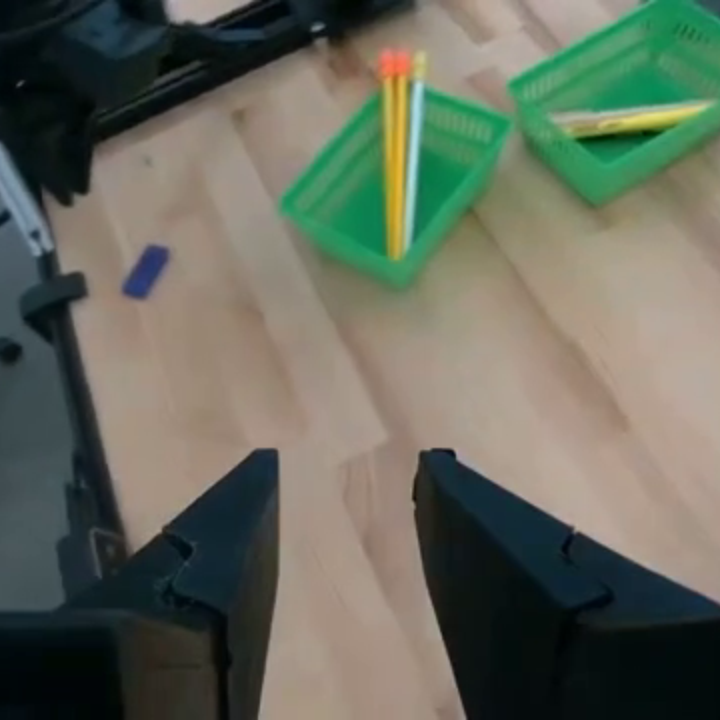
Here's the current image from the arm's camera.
[request] How far does the hand have to reach forward to get level with the pen bin at x=335, y=201, in meters?
[reply] approx. 0.438 meters
[request] If the jaws kept going straight ahead, would they pass within 0.05 meters of the pen bin at x=335, y=201? Answer yes or no.
[reply] yes
